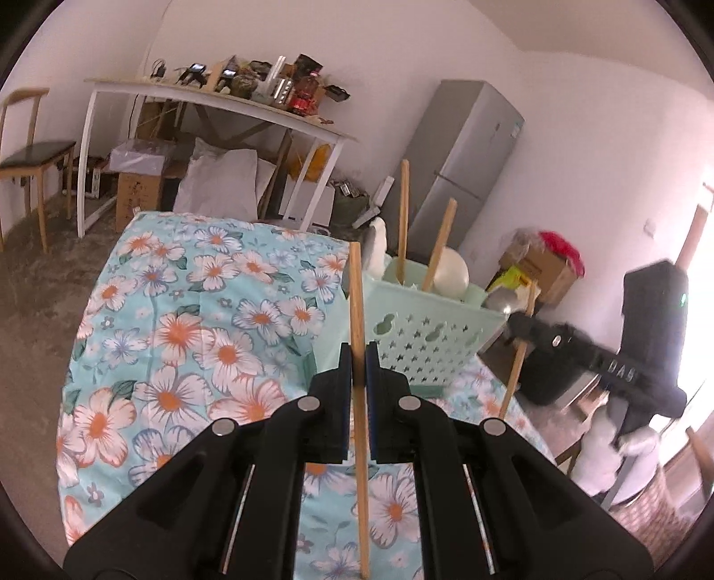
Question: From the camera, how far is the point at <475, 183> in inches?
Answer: 79.2 inches

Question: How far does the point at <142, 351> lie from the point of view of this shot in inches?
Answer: 7.2 inches

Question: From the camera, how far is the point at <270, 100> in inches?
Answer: 40.0 inches

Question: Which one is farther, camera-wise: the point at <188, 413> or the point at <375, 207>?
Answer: The point at <375, 207>

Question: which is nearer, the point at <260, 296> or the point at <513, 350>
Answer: The point at <260, 296>

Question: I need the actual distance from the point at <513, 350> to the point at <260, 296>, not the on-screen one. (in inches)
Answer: 76.7 inches

